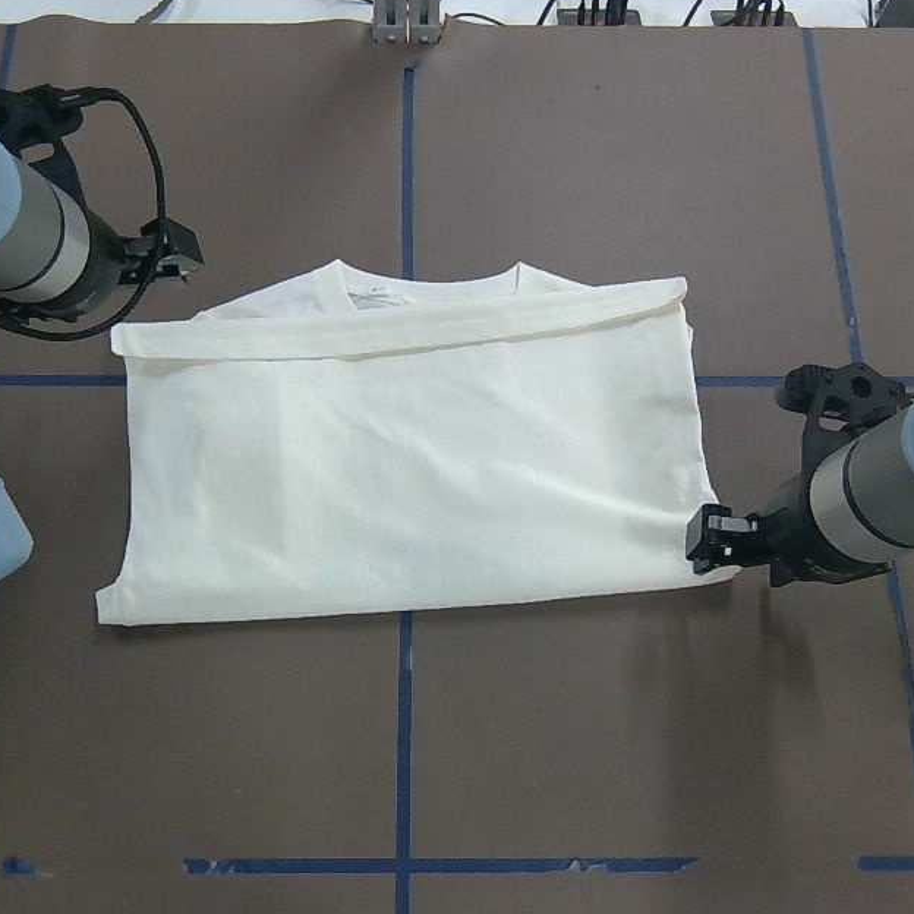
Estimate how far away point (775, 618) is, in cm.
82.6
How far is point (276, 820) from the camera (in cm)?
76.7
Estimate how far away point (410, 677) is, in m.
0.803
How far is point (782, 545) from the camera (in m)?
0.673
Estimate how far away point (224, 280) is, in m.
0.934
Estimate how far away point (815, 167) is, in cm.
98.3
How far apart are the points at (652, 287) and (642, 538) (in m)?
0.237
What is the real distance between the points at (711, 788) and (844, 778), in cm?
10.3
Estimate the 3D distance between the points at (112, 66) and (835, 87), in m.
0.721
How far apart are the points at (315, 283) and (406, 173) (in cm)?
15.0
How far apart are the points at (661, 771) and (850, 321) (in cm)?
44.5
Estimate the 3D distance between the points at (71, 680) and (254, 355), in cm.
30.9
